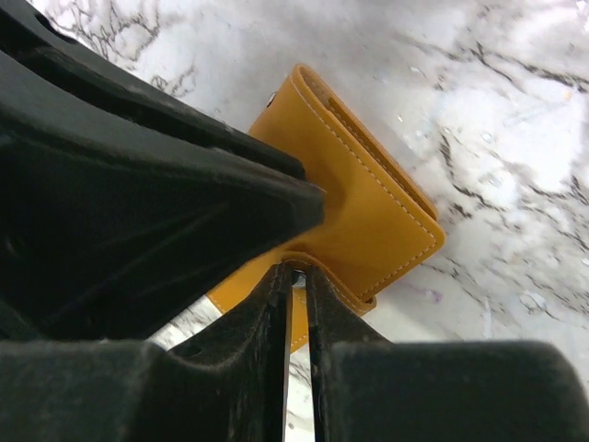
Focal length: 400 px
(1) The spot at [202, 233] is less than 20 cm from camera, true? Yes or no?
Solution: yes
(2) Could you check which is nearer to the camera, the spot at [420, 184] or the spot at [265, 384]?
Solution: the spot at [265, 384]
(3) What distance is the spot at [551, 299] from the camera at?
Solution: 12.6 cm
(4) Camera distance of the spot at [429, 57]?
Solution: 12.2 cm
